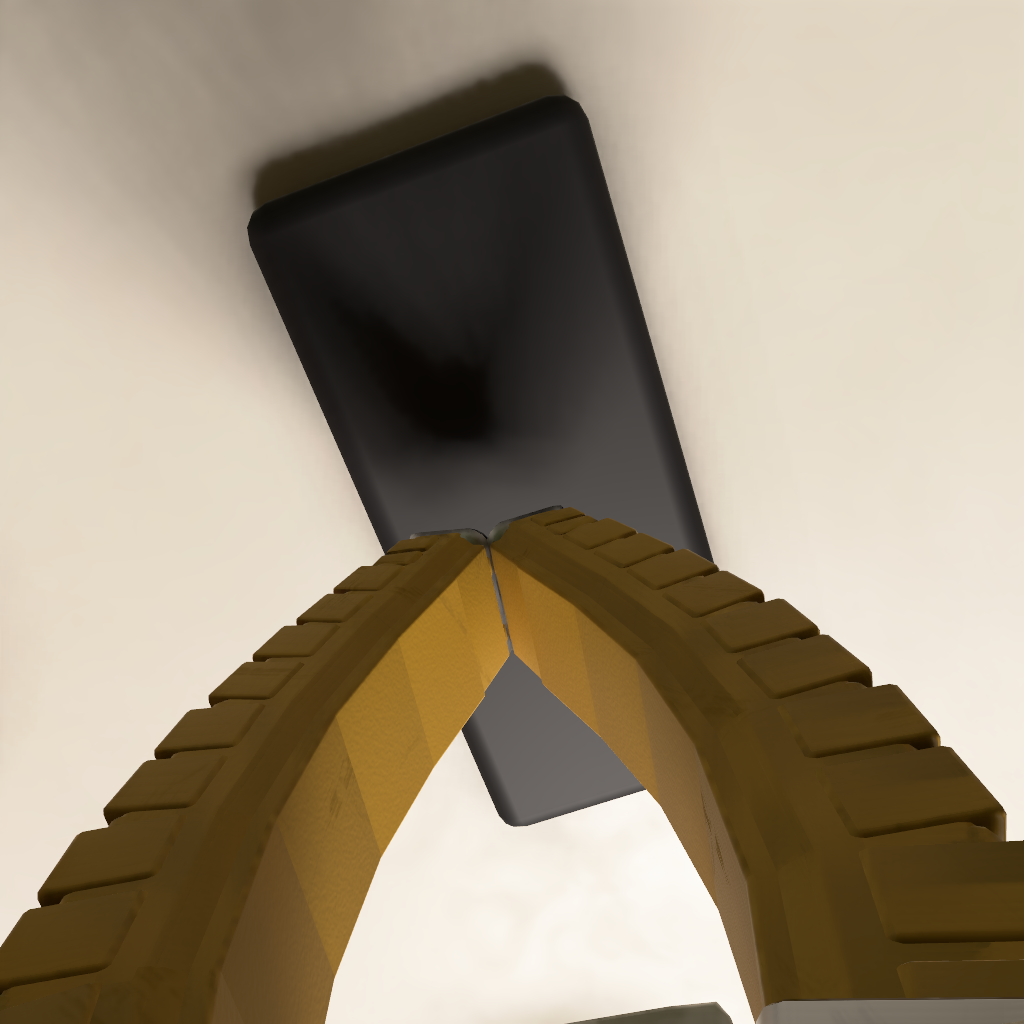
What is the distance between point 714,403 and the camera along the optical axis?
206 mm

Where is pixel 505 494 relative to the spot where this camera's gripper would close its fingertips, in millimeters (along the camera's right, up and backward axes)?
(1, 20, -28)

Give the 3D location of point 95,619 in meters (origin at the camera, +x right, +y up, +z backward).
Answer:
(-0.113, -0.029, -0.220)

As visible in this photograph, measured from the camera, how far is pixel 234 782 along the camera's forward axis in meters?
0.095

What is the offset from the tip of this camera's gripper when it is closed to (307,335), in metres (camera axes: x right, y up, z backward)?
(-0.044, 0.055, -0.014)

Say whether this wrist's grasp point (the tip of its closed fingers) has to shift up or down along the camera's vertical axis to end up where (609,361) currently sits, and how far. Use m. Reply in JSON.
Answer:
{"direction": "up", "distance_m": 0.050}

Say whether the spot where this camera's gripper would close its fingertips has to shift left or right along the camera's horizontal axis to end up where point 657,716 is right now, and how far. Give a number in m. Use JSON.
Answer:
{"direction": "right", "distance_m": 0.021}

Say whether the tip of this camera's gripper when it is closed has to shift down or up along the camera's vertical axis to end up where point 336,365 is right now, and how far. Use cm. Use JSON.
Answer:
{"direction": "up", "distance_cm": 4.9}

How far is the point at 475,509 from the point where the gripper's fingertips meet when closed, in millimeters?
34

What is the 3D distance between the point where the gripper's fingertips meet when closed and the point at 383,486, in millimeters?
44

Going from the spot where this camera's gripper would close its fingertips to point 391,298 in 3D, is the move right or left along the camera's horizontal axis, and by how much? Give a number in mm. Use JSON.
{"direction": "left", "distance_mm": 24}

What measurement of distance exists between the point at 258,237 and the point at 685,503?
116mm

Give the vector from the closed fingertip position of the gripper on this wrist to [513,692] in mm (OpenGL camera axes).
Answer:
(3, -33, -47)

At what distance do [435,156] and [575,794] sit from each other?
0.550 ft

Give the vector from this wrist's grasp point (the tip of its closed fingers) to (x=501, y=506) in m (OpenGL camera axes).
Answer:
(0.000, 0.017, -0.029)

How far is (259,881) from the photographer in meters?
0.084

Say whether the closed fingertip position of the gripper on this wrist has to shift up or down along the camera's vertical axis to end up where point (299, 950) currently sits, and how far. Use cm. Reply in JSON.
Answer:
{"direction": "down", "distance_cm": 3.4}

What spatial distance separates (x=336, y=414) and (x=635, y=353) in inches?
2.79

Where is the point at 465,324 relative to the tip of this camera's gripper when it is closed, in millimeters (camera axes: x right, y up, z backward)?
(-8, 58, -14)

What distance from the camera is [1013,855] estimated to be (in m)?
0.064
